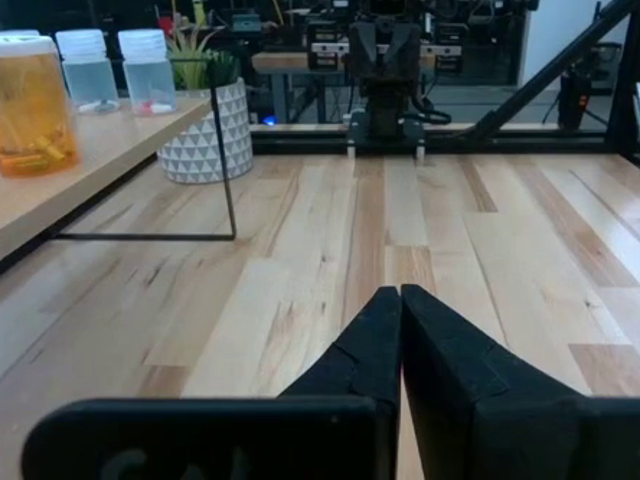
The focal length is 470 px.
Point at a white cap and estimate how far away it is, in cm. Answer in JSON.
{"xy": [141, 42], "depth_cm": 35.0}
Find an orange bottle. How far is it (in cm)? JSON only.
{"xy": [5, 67], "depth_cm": 21.8}
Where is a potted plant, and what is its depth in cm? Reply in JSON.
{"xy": [190, 154], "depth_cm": 61.9}
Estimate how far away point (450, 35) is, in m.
0.53
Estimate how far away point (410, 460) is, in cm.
25.6
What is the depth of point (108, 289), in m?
0.41
